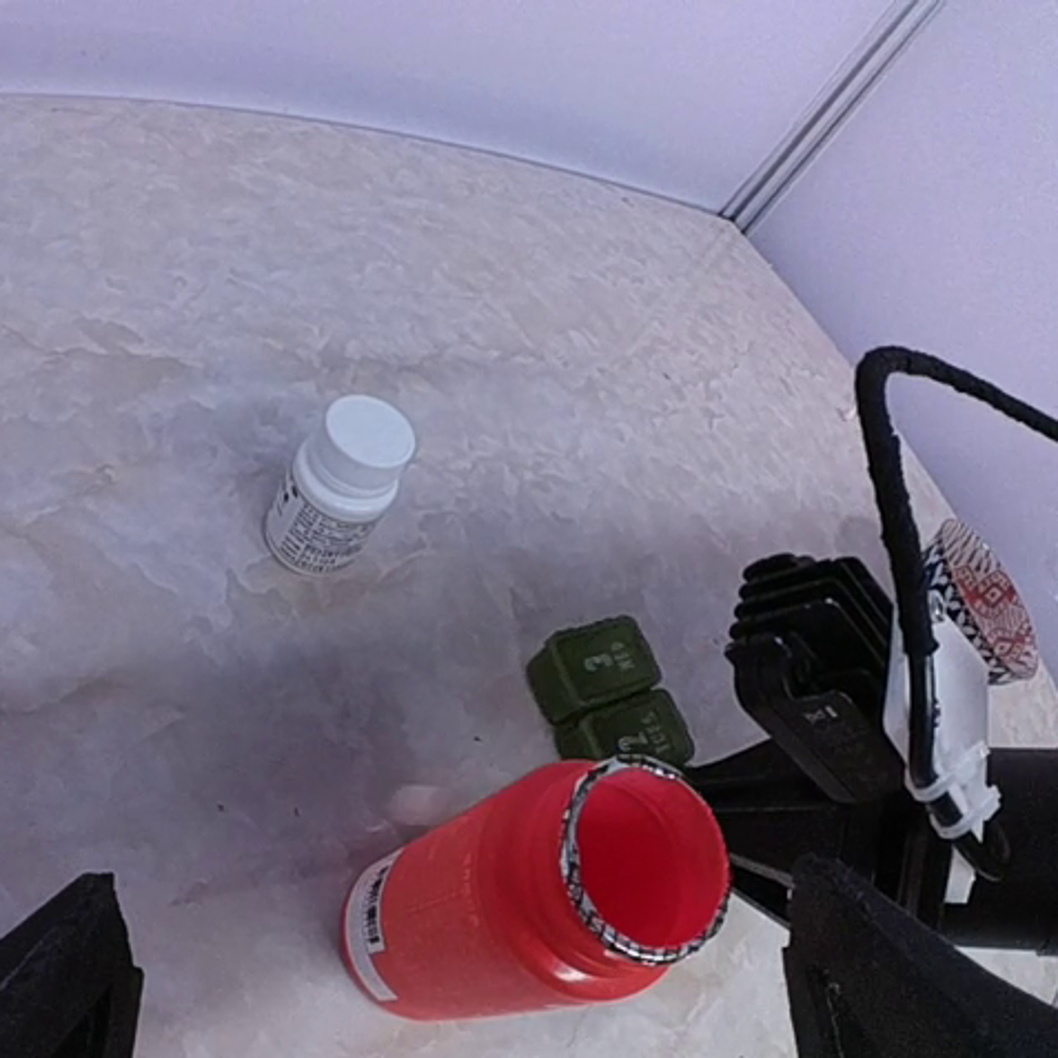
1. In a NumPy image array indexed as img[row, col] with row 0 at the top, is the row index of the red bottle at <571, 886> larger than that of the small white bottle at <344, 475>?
Yes
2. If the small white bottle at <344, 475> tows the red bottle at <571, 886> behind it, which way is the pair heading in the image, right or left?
Left
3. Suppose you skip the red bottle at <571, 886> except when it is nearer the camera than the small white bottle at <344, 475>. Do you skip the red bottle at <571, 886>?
No
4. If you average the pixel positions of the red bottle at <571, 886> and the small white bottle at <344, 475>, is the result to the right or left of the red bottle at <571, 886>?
Left
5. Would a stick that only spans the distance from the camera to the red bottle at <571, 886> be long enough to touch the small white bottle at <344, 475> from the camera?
No
